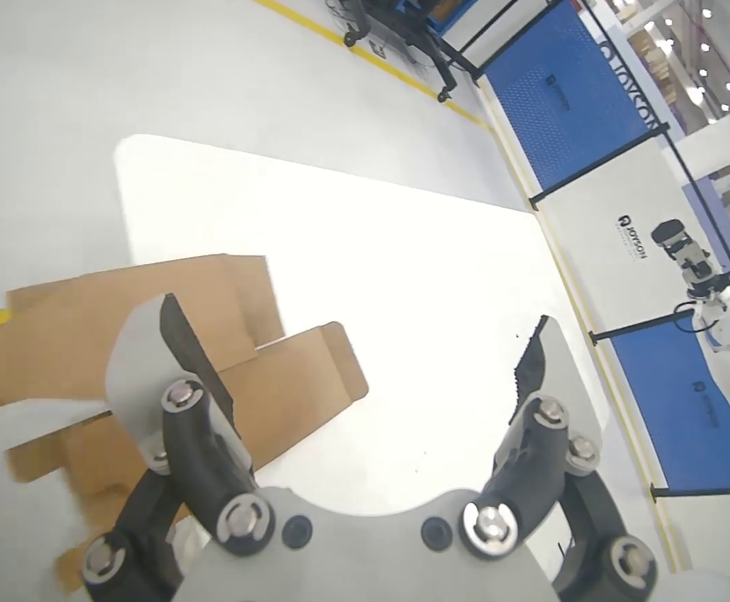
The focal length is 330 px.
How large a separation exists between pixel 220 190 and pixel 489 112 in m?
3.890

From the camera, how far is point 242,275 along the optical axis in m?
0.246

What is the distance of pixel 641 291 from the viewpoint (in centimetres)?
265.4

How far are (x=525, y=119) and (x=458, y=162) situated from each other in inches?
58.82

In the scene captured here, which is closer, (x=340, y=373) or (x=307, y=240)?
(x=340, y=373)

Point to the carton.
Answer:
(123, 325)

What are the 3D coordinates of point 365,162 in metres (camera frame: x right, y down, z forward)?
(0.000, -0.656, 1.546)

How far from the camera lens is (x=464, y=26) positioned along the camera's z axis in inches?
110.05

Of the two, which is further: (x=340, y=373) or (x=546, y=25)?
(x=546, y=25)

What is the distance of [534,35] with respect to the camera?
2.982 meters

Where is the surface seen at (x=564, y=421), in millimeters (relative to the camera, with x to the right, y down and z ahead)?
(51, 31, 80)

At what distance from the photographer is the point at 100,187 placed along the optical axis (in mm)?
783

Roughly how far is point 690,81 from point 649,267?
2989 mm

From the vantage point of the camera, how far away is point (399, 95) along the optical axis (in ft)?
6.816

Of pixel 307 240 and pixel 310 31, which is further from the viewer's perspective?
pixel 310 31

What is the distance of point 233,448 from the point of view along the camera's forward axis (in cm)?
8.2

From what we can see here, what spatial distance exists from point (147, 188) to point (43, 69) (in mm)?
1005

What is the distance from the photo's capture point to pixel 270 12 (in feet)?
4.911
